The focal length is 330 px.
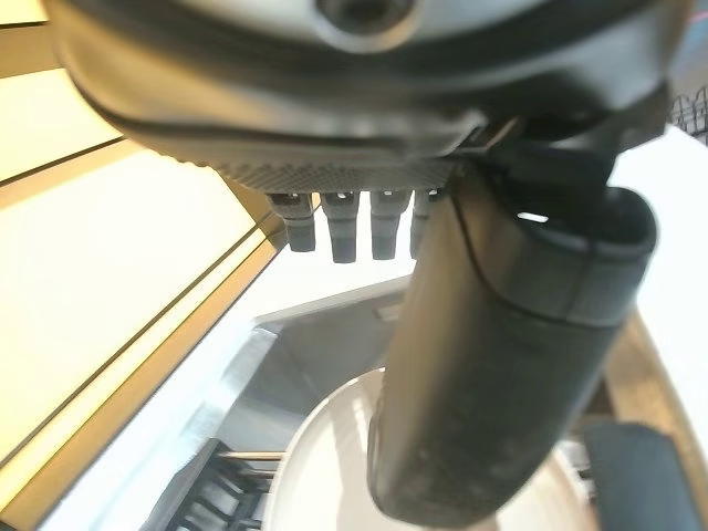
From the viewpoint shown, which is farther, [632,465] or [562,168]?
[632,465]

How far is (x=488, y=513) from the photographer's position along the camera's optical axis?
73 millimetres

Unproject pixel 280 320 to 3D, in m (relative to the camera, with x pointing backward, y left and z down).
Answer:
(-0.474, 0.126, 0.057)

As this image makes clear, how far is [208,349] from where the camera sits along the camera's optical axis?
45.6cm

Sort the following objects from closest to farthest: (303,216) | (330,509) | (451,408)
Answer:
(451,408)
(303,216)
(330,509)

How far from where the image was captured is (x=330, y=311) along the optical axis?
440 millimetres

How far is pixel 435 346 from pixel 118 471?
1.259 feet

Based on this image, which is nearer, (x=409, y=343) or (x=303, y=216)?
(x=409, y=343)

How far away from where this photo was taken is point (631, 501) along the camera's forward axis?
140mm

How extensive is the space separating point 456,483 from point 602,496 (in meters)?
0.13

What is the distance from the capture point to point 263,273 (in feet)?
2.04

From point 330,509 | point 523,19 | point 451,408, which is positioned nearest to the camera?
point 523,19

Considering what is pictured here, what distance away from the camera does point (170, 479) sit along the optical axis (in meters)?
0.31

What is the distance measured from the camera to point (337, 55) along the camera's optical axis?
43mm

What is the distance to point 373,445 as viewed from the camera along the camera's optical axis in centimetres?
10.4

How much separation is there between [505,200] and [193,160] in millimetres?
56

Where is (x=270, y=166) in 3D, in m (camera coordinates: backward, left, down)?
(-0.065, 0.019, -0.022)

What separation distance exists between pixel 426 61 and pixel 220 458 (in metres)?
0.38

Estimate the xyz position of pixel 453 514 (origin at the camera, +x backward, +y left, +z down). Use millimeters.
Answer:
(-76, -19, 53)

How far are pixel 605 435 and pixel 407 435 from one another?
0.15 m

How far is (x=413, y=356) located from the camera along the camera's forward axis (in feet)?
0.22

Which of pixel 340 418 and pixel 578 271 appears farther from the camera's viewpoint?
pixel 340 418

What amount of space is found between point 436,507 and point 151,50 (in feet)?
0.32
